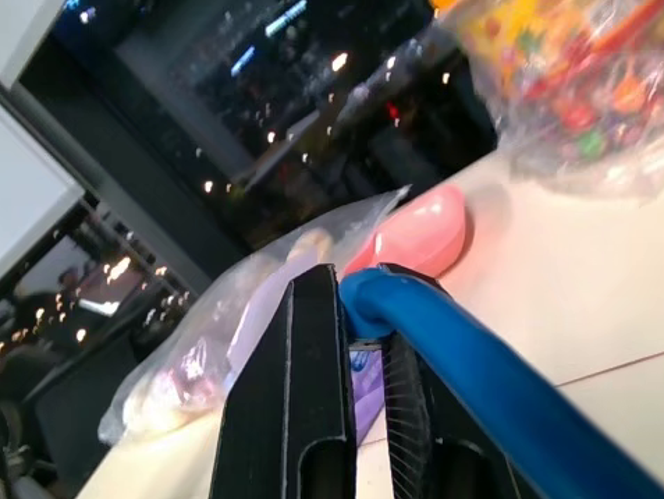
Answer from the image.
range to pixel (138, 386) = 67.8 centimeters.
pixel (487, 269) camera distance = 46.4 centimeters.
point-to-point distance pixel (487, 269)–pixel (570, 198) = 8.5 centimeters.
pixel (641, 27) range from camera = 40.8 centimeters.
